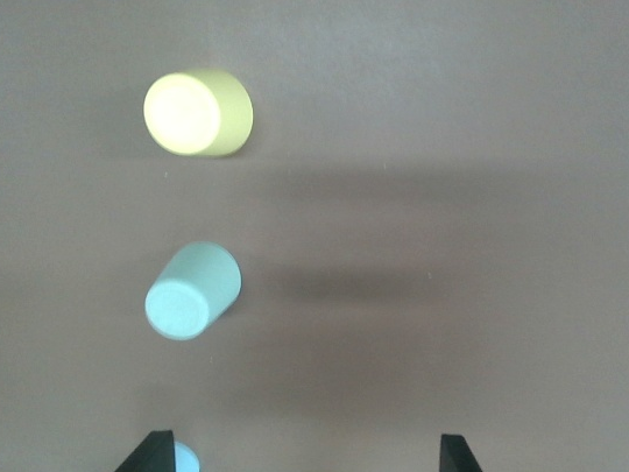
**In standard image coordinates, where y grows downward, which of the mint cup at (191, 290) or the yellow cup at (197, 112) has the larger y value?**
The mint cup.

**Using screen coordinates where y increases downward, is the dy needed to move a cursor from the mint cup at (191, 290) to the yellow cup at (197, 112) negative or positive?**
Negative.

